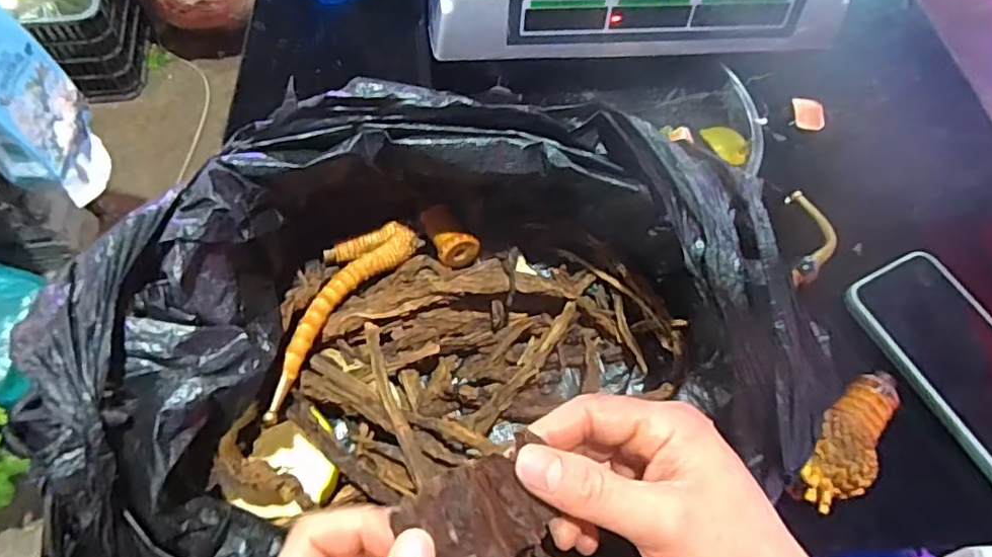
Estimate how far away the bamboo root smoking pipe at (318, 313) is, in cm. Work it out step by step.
Edge pixels: (417, 235), (263, 419)
Real span: about 14.1 cm
Apparent span = sqrt((417 - 263)^2 + (419 - 235)^2) = 240 px
Focal length: about 600 px
Distance from the camera = focal length * real span / apparent span = 600 * 14.1 / 240 = 35.2 cm
